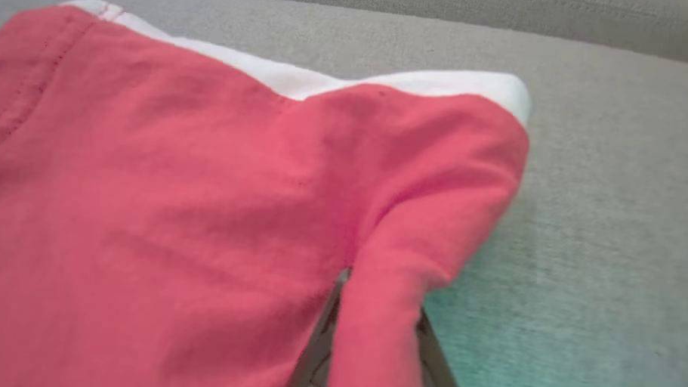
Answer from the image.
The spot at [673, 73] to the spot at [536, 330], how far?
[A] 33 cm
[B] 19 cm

B

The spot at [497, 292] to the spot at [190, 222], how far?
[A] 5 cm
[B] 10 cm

B

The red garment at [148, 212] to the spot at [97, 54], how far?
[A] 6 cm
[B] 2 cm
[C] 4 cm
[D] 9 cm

D

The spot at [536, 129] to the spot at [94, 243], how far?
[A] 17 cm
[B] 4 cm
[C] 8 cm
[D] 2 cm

A

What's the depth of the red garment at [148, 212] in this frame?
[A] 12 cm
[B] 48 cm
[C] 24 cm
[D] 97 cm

A

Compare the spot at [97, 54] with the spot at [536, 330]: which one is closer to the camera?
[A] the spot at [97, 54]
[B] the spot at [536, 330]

B

